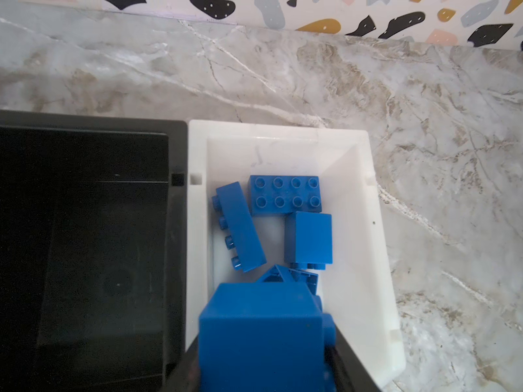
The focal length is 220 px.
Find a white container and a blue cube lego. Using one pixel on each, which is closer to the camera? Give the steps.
White container: pixel (233, 150), depth ≈ 14.7 cm
Blue cube lego: pixel (263, 336), depth ≈ 6.7 cm
Compare the depths: 6.7 < 14.7
Answer: blue cube lego
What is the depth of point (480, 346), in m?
0.224
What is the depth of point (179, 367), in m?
0.068
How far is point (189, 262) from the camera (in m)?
0.115
